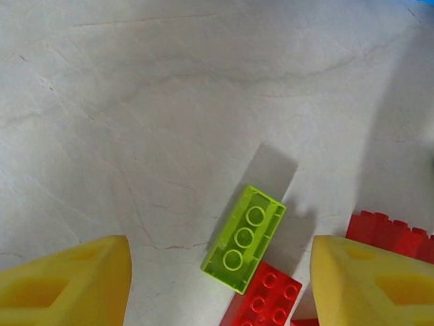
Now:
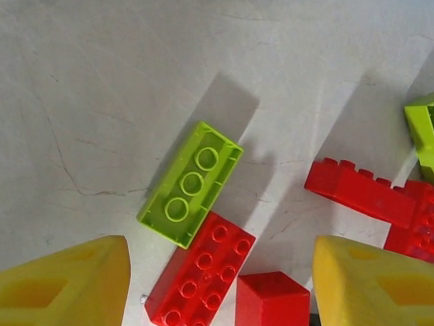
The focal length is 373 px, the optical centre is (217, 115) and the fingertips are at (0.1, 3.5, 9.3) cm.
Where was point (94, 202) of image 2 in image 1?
[166, 255]
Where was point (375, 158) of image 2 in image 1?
[412, 210]
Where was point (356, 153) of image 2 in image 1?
[393, 206]
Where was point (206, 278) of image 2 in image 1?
[261, 320]
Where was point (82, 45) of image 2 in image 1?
[153, 130]
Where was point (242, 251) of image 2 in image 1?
[290, 296]
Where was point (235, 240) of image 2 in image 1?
[283, 286]
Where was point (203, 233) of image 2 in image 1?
[255, 280]
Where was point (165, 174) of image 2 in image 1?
[221, 230]
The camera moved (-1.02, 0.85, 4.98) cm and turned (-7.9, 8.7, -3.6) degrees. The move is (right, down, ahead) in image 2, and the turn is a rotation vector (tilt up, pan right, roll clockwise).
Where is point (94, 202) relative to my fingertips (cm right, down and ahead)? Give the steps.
Match in image 1: (166, 255)
Lens distortion: small
With the camera's turn undone = (166, 255) rotated by (7.9, -8.7, 3.6) degrees = (103, 197)
Disparity in x = 103 - 94 = 9 px, too small to triangulate
Estimated depth ~ 19.7 cm
Right of the camera = (x - centre x) * depth / focal length = (94 - 217) * 19.7 / 373 = -6.5 cm
Down from the camera = (y - centre y) * depth / focal length = (202 - 115) * 19.7 / 373 = 4.6 cm
Offset = (right, down, depth) - fingertips = (-6.5, 4.6, 19.7) - (0.1, 3.5, 9.3) = (-6.6, 1.1, 10.4) cm
Between the fingers? no
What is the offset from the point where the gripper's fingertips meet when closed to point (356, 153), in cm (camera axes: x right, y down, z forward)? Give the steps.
Match in image 1: (393, 206)
Lens distortion: small
With the camera's turn undone = (393, 206) rotated by (7.9, -8.7, 3.6) degrees = (321, 158)
Disparity in x = 321 - 356 = -35 px
Pixels from centre = 321 - 217 = 104 px
Depth = (focal length * move right - pixels from centre * move ahead) / disparity = (373 * (-1.02) - 104 * 4.98) / (-35) = (-380.46 - 517.92) / (-35) = -898.38 / (-35) = 25.7 cm
Right of the camera = (x - centre x) * depth / focal length = (356 - 217) * 25.7 / 373 = 9.6 cm
Down from the camera = (y - centre y) * depth / focal length = (153 - 115) * 25.7 / 373 = 2.6 cm
Offset = (right, down, depth) - fingertips = (9.6, 2.6, 25.7) - (0.1, 3.5, 9.3) = (9.5, -0.9, 16.4) cm
Between the fingers? no
